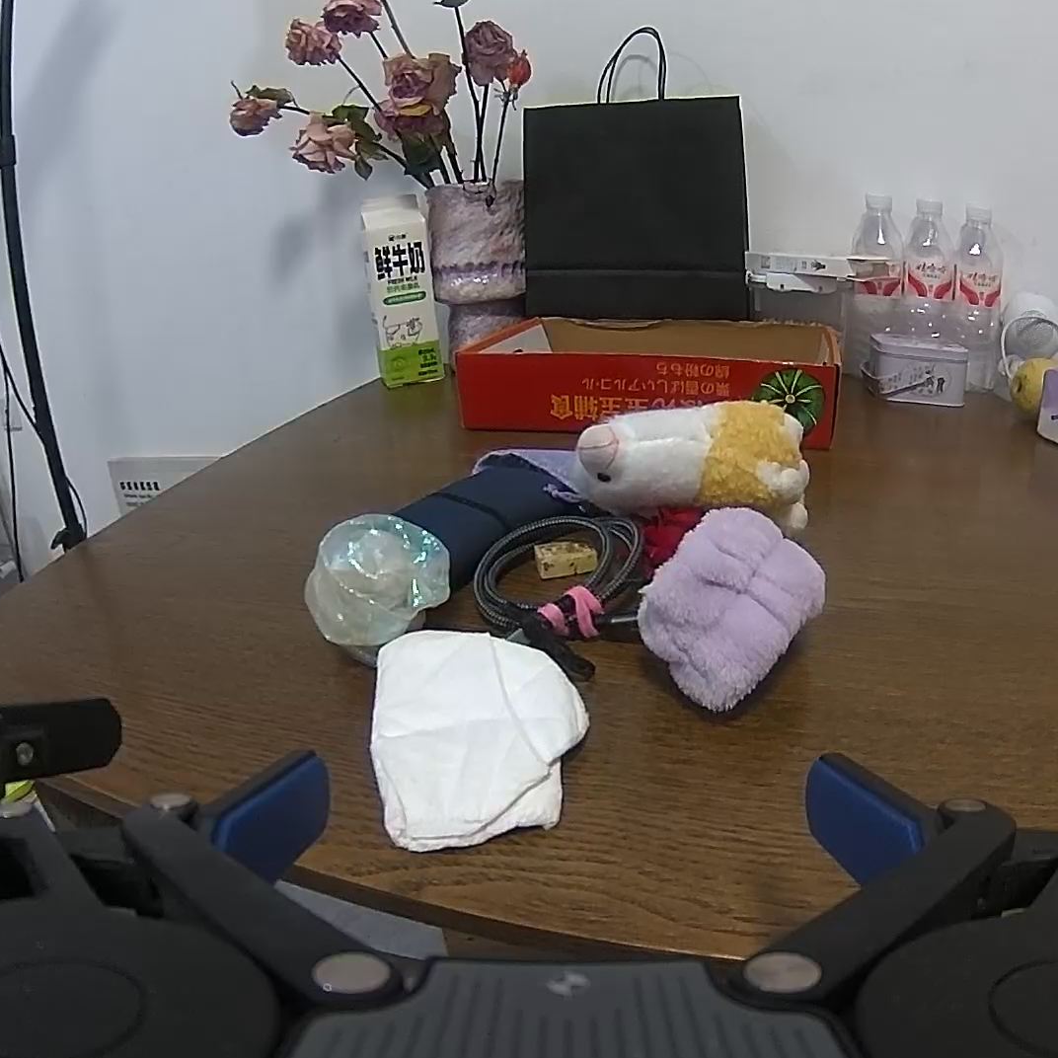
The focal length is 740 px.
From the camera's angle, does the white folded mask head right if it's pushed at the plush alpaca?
Yes

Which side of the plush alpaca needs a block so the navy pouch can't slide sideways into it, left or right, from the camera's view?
Left

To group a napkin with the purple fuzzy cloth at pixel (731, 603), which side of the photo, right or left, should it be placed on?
Right

